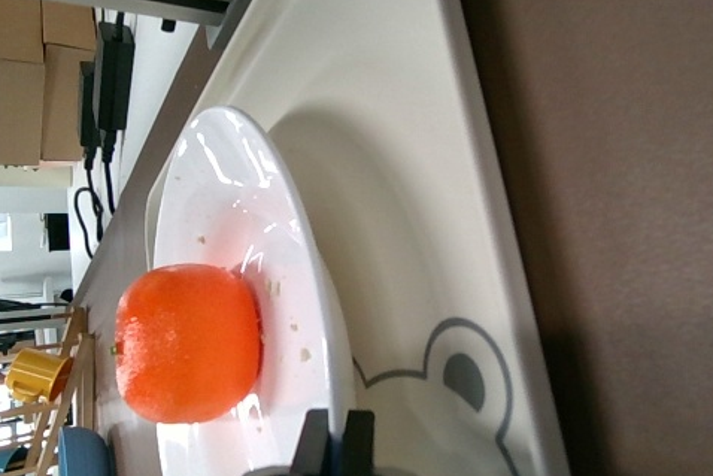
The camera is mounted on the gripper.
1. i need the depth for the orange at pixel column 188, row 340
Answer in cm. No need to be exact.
The orange at pixel column 188, row 340 sits about 23 cm away.
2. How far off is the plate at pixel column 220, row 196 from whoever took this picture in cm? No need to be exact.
About 25 cm from the camera.
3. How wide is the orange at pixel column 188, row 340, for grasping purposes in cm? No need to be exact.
Probably around 6 cm.
